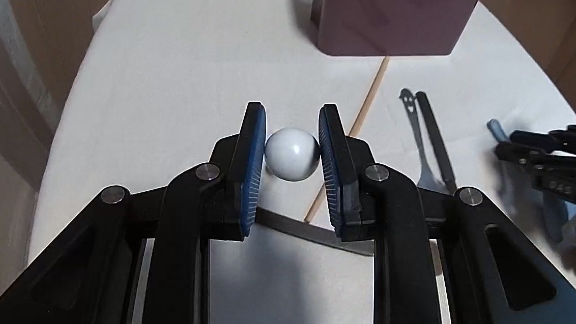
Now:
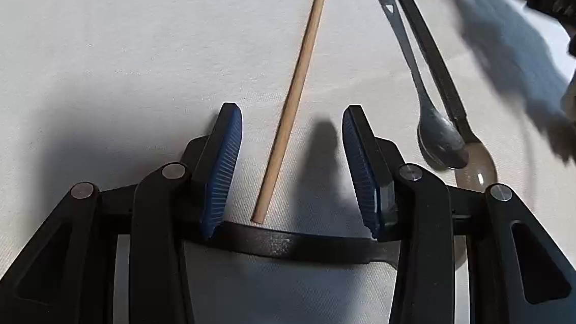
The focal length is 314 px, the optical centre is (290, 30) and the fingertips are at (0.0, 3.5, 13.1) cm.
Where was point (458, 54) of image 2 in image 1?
[460, 138]
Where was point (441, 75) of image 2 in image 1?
[440, 152]
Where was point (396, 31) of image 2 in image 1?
[413, 124]
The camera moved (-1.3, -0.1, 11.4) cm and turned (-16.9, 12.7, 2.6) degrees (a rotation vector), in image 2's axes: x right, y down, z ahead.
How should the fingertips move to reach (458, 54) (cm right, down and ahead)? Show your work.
In image 1: (460, 138)
Lens distortion: too large to triangulate
Estimated depth ≈ 19.2 cm
Right of the camera ≈ 11.5 cm
Down from the camera ≈ 1.6 cm
From the fingertips = (right, down, depth) - fingertips = (11.5, 1.6, 19.2) - (0.0, 3.5, 13.1) = (11.5, -1.9, 6.1) cm
Would closing now pinch that exact spot? no
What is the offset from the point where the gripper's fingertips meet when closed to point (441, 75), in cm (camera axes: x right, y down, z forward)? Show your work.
In image 1: (440, 152)
Lens distortion: too large to triangulate
Estimated depth ≈ 17.6 cm
Right of the camera ≈ 9.4 cm
Down from the camera ≈ 2.7 cm
From the fingertips = (right, down, depth) - fingertips = (9.4, 2.7, 17.6) - (0.0, 3.5, 13.1) = (9.4, -0.8, 4.5) cm
Would closing now pinch that exact spot? no
